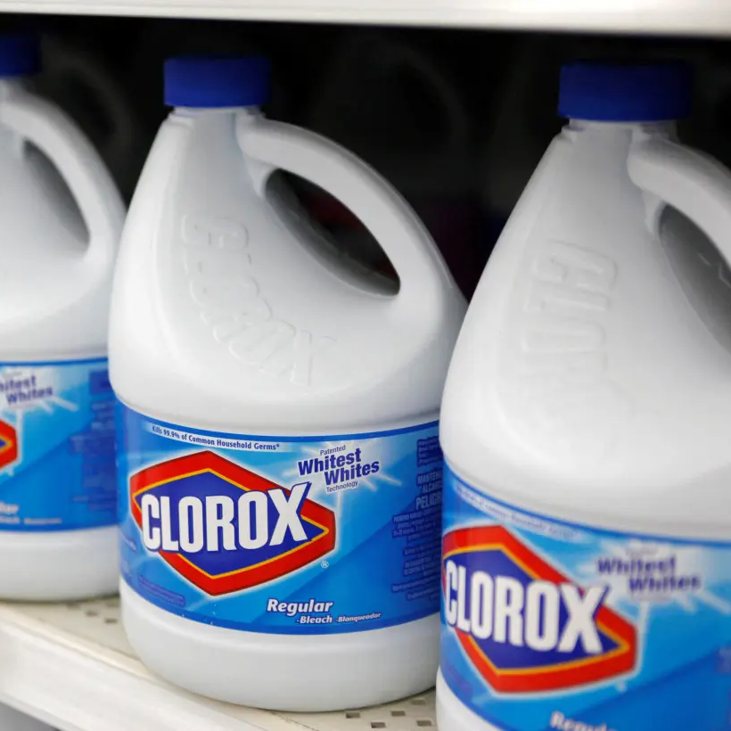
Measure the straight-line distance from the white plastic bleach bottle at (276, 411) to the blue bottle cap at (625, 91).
184 mm.
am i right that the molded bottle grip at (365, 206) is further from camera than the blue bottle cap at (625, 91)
Yes.
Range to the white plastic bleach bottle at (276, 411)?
769 mm.
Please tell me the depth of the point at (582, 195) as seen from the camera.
709 mm.
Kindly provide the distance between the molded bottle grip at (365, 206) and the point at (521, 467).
158 mm.
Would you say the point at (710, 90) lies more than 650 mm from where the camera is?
Yes.
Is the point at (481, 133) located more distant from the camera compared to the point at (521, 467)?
Yes.
